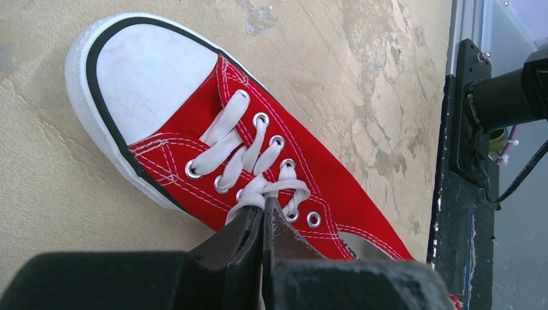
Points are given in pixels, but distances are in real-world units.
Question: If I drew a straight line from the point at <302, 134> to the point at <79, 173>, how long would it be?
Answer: 12 cm.

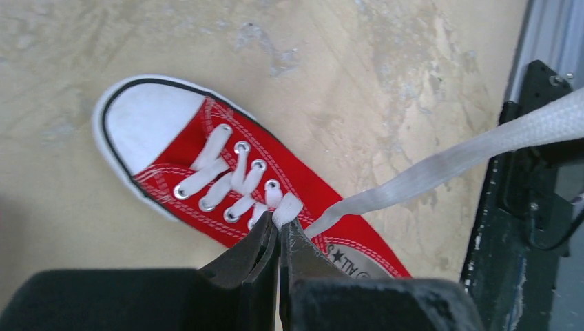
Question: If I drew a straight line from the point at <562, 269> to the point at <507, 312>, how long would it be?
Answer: 10 cm.

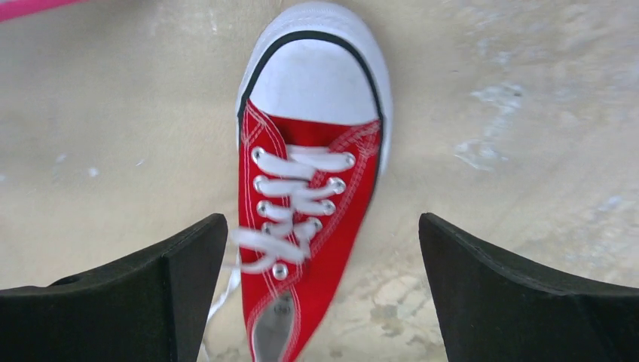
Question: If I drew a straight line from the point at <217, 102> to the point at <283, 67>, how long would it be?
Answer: 7 cm.

